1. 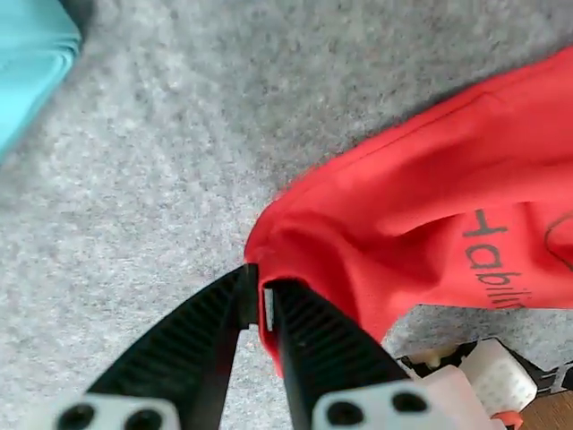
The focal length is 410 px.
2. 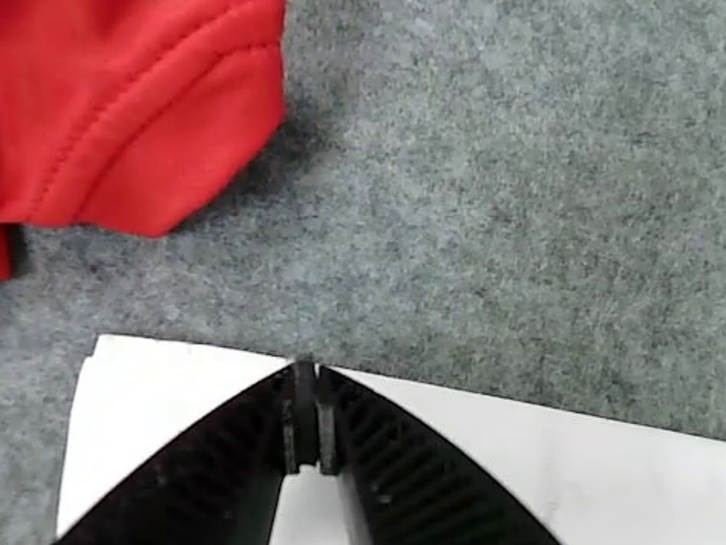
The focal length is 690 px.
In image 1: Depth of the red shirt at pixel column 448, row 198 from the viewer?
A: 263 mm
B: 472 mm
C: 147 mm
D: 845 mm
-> C
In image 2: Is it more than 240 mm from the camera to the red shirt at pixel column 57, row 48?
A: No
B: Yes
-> A
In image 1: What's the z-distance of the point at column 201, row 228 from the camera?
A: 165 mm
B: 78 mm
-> A
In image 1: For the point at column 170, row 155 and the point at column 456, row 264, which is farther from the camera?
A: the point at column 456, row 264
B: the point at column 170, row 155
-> A
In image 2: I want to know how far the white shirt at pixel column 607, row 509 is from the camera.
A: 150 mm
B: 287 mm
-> A
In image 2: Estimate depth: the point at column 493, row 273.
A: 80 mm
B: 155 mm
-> B
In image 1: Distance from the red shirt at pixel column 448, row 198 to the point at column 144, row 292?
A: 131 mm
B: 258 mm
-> A
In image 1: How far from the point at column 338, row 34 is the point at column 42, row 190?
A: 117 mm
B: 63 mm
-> A
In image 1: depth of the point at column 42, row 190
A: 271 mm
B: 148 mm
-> B
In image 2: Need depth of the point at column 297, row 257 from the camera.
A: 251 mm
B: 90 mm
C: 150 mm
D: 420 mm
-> C
